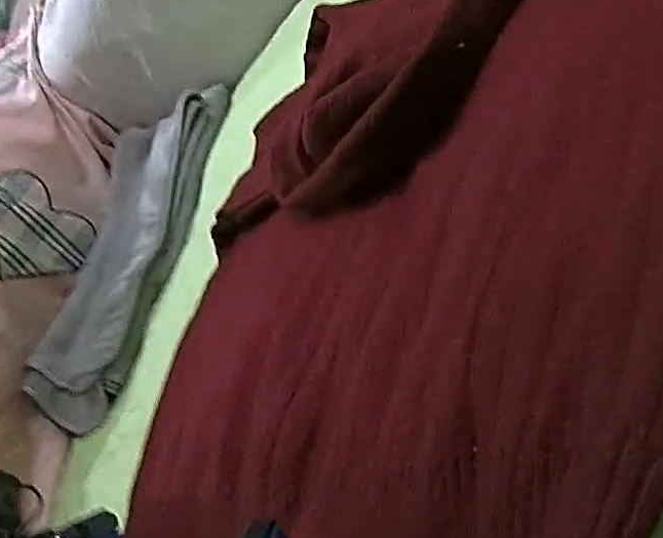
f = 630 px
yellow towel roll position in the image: yellow towel roll not found
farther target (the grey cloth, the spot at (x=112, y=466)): the grey cloth
